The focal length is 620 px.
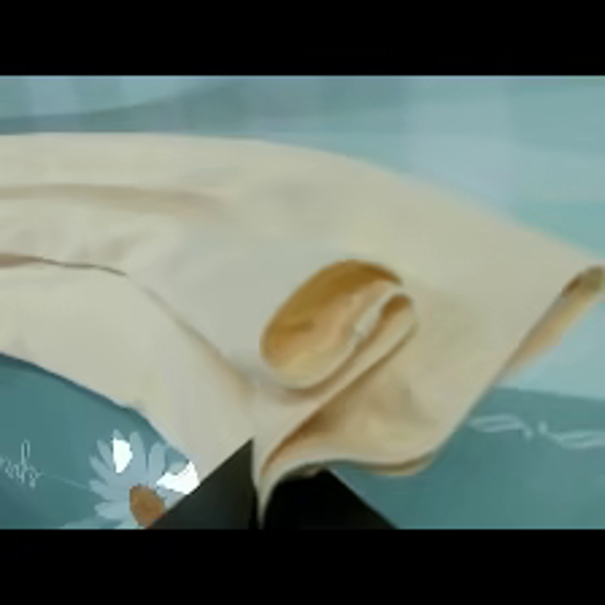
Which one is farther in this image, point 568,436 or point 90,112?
point 90,112

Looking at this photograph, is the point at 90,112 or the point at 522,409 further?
the point at 90,112

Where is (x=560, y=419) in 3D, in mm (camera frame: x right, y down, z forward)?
(123, 34, 256)

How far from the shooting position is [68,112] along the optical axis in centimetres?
36.7

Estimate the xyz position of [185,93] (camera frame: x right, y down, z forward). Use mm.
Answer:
(-39, -124, 315)

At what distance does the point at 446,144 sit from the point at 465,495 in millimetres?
157

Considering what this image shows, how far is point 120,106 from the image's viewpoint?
34.3 cm

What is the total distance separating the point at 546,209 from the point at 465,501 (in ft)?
0.445

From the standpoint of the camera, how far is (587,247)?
0.763 ft

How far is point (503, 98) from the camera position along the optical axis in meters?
0.234

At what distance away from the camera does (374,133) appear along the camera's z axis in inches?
10.49

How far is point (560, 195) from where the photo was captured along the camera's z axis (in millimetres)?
233

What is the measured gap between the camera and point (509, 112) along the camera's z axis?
0.234 meters

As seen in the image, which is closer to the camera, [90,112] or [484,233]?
[484,233]

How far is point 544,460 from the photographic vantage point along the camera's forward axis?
26.4 centimetres

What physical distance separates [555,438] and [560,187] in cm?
10.3

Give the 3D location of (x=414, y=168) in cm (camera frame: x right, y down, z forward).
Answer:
(6.4, -7.1, 26.1)

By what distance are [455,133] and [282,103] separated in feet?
0.271

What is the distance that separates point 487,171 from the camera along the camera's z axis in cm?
24.5

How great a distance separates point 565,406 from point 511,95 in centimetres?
12.4
